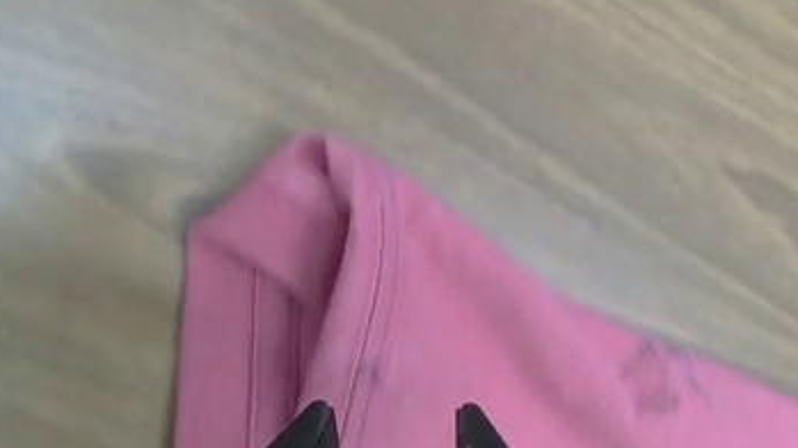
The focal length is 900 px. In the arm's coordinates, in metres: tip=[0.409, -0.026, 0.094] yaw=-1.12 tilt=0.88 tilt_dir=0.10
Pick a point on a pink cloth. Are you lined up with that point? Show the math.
Pink cloth: at (339, 291)
Spot straight below the gripper: (286, 361)
Error right in the image ≈ 0.012 m
Error up in the image ≈ 0.018 m
Image right, in the arm's axes = (cos(yaw), sin(yaw)) = (cos(-1.12), sin(-1.12)) = (0.436, -0.900)
Image up, in the arm's axes = (-sin(yaw), cos(yaw)) = (0.900, 0.436)
Move = error right × image right + error up × image up = 0.012 × (0.436, -0.900) + 0.018 × (0.900, 0.436) = (0.021, -0.003) m
Goal = tip + move = (0.409, -0.026) + (0.021, -0.003) = (0.430, -0.029) m
Length of the move = √(0.021² + (-0.003)²) = 0.021 m
Lined up (within 0.02 m)? 0.021 ≥ 0.02, so no
